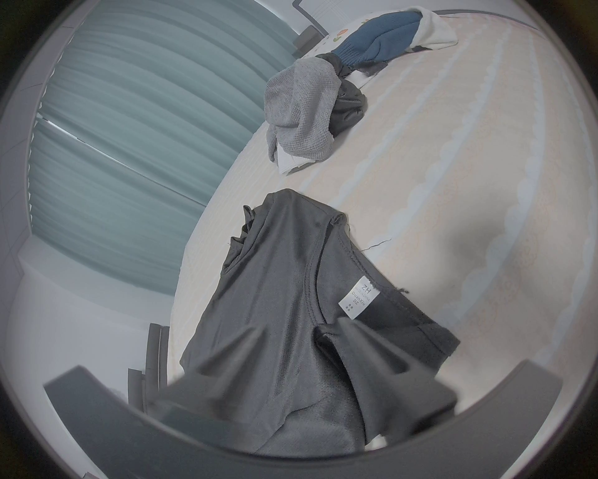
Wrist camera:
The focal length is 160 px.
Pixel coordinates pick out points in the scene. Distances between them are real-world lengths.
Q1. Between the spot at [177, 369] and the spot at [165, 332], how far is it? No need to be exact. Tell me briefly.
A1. Best guess: 1.88 m.

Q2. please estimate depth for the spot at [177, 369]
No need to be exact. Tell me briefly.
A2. It's roughly 0.41 m from the lens.

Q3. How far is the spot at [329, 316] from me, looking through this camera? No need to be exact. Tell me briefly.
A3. That's 0.13 m.

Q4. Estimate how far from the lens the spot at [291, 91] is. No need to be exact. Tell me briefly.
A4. Around 0.20 m.

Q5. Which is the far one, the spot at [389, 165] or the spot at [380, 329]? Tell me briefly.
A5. The spot at [389, 165], it's more distant.

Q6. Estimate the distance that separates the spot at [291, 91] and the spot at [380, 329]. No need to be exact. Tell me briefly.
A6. About 0.32 m apart.

